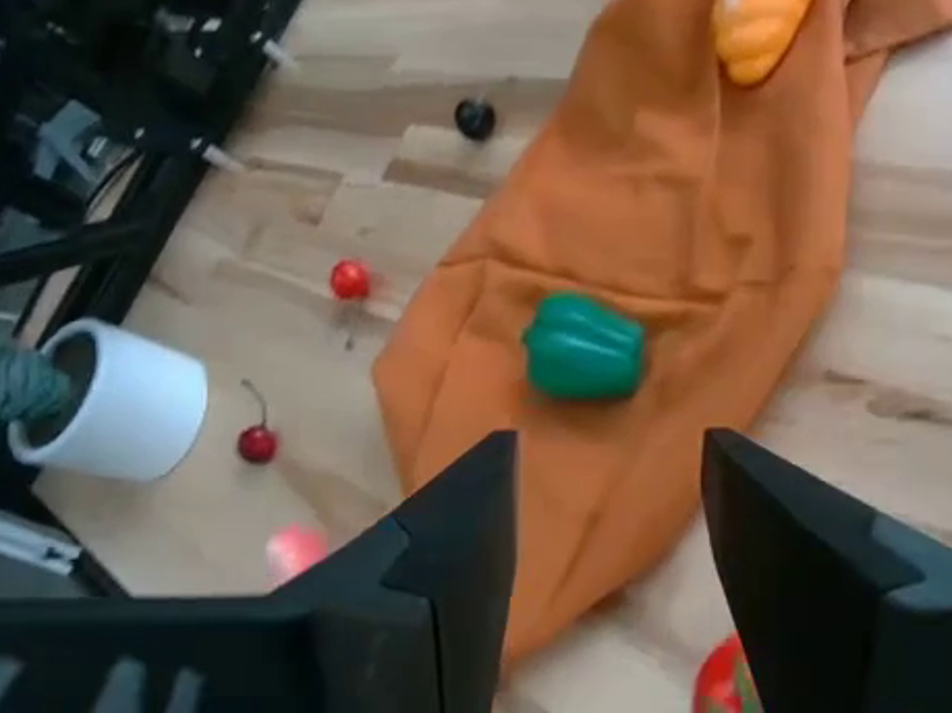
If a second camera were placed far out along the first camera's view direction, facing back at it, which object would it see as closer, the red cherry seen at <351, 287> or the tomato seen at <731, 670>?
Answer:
The red cherry
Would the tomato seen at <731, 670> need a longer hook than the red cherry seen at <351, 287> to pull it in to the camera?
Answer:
No
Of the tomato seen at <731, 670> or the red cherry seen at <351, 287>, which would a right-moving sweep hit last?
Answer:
The tomato
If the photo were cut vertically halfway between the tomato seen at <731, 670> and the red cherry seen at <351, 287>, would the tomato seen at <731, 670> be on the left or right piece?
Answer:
Right
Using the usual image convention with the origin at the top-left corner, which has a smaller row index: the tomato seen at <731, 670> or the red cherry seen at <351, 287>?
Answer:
The red cherry
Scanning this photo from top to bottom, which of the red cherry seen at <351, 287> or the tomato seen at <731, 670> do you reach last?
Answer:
The tomato
